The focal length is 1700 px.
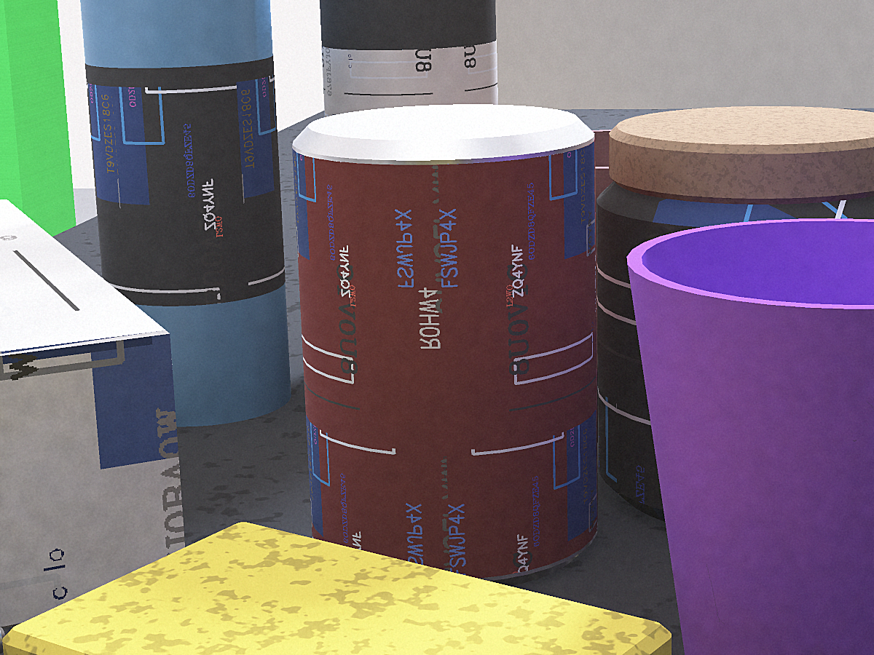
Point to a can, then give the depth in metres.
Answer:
[451, 335], 0.390 metres

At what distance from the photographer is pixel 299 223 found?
41.0 centimetres

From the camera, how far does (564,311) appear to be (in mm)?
401

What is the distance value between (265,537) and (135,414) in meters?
0.064

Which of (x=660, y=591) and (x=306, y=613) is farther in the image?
(x=660, y=591)

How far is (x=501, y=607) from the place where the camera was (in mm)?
313

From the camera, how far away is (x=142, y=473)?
40.3 cm

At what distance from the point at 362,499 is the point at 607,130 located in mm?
212

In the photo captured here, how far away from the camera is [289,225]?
0.878 metres

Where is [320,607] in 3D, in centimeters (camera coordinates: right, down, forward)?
(-2.2, 5.2, 31.5)

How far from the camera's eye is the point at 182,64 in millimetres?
518

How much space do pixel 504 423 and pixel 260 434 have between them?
0.515ft

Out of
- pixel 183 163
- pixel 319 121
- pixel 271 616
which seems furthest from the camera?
pixel 183 163

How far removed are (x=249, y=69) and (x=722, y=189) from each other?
6.99 inches

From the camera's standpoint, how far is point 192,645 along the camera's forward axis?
0.301 meters

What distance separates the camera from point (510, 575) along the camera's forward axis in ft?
1.338

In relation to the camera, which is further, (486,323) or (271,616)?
(486,323)

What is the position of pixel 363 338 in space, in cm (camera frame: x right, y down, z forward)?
(-1.7, 0.3, 39.7)
